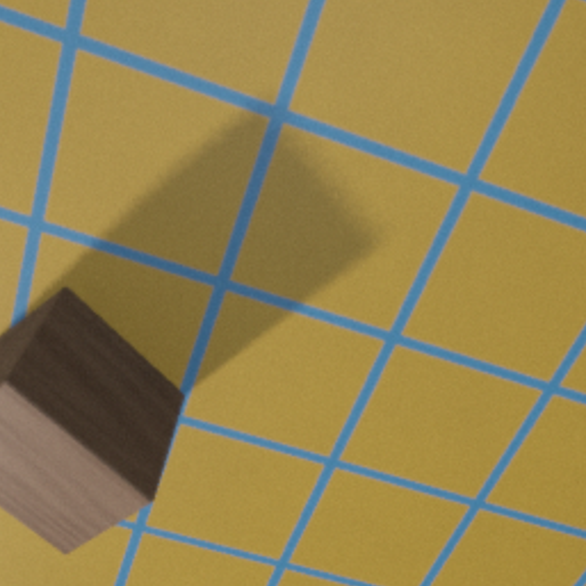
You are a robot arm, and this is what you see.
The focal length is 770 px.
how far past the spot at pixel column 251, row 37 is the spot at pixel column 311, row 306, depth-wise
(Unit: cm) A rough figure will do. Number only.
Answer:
3
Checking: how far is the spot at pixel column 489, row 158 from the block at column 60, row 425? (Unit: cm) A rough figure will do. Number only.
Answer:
9
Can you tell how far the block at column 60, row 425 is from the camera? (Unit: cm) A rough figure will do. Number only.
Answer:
14
